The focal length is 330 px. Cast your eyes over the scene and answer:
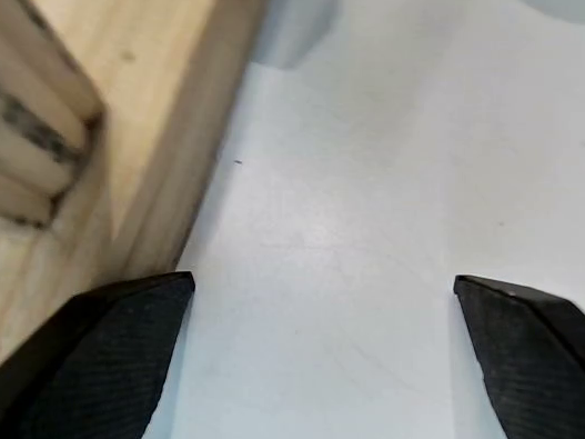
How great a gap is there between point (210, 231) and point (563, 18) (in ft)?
0.52

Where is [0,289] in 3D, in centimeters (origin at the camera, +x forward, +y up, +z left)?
(8.2, -1.7, 6.8)

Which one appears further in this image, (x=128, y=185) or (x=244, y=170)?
(x=244, y=170)

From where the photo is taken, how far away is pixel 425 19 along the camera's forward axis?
0.14 m

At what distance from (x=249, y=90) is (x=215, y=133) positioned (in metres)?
0.02

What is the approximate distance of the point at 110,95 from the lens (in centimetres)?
9.6

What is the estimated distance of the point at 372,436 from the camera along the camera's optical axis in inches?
3.28

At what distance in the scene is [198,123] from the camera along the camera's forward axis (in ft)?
0.36

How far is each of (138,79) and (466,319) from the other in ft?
0.36

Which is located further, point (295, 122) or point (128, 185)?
point (295, 122)

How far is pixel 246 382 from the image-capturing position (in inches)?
3.57

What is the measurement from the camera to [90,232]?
0.275 ft

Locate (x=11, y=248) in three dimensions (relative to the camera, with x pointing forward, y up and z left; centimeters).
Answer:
(8.5, -0.7, 6.6)

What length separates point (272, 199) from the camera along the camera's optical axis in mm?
111

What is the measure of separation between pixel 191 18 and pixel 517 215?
11.3 cm

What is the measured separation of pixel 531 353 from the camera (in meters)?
0.06

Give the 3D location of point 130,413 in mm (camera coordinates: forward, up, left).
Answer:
(68, -40, 33)

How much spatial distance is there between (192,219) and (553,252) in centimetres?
11.5

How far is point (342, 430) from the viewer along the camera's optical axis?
84 millimetres

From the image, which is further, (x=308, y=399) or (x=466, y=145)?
(x=466, y=145)
